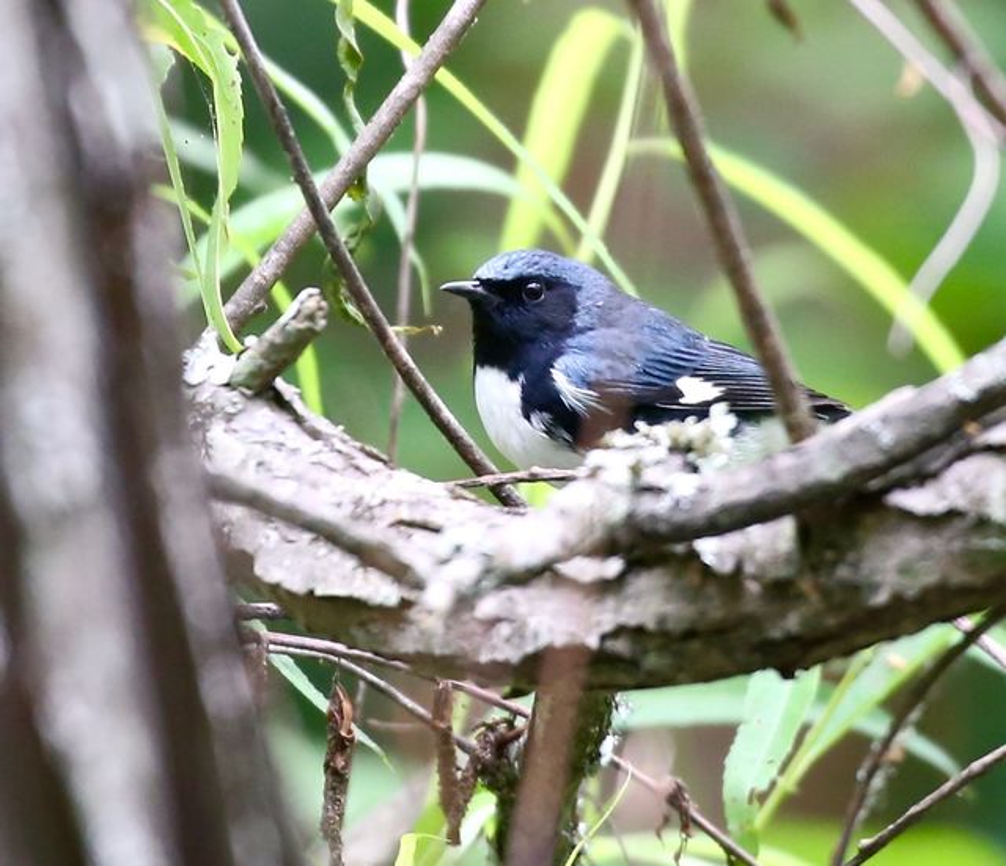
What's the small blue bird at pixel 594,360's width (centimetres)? The small blue bird at pixel 594,360: about 5.4 cm.
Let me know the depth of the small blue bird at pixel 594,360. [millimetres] 622 mm, roughly.
